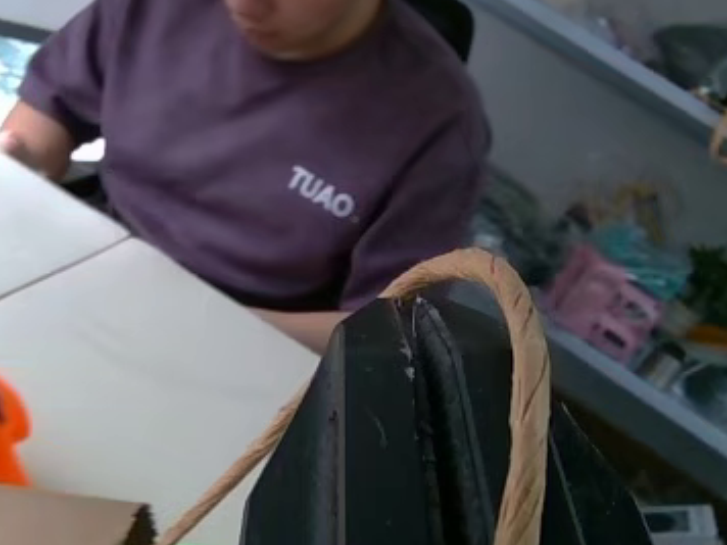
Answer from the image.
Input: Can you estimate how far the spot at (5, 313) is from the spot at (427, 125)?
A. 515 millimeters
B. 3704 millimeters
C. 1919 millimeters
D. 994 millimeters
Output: A
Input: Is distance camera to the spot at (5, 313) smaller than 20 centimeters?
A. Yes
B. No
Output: B
